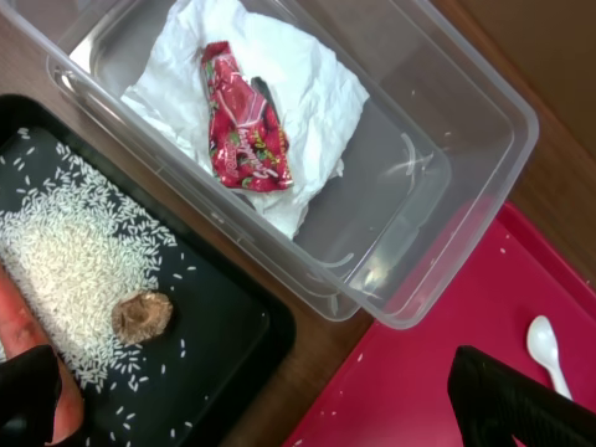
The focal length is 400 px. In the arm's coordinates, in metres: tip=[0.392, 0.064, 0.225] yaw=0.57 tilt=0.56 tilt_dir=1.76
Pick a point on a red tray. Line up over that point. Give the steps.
Red tray: pixel (383, 404)
Spot straight below the gripper: (188, 283)
Offset right in the picture ~ 0.174 m
Offset up in the picture ~ -0.109 m
Picture right, in the arm's axes = (cos(yaw), sin(yaw)) = (cos(0.57), sin(0.57)) = (0.842, 0.540)
Picture up, in the arm's axes = (-sin(yaw), cos(yaw)) = (-0.540, 0.842)
Move = offset right * picture right + offset up * picture up = 0.174 * (0.842, 0.540) + (-0.109) * (-0.540, 0.842) = (0.205, 0.002) m
New position = tip + move = (0.392, 0.064) + (0.205, 0.002) = (0.597, 0.066) m
Distance to move = sqrt(0.205**2 + 0.002**2) = 0.205 m
Lined up already (within 0.02 m)? 0.205 >= 0.02, so no
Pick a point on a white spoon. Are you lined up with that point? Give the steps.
White spoon: pixel (543, 343)
Spot straight below the gripper: (188, 283)
Offset right in the picture ~ 0.341 m
Offset up in the picture ~ -0.061 m
Picture right, in the arm's axes = (cos(yaw), sin(yaw)) = (cos(0.57), sin(0.57)) = (0.842, 0.540)
Picture up, in the arm's axes = (-sin(yaw), cos(yaw)) = (-0.540, 0.842)
Move = offset right * picture right + offset up * picture up = 0.341 * (0.842, 0.540) + (-0.061) * (-0.540, 0.842) = (0.320, 0.133) m
New position = tip + move = (0.392, 0.064) + (0.320, 0.133) = (0.712, 0.197) m
Distance to move = sqrt(0.320**2 + 0.133**2) = 0.347 m
Lined up (within 0.02 m)? 0.347 >= 0.02, so no
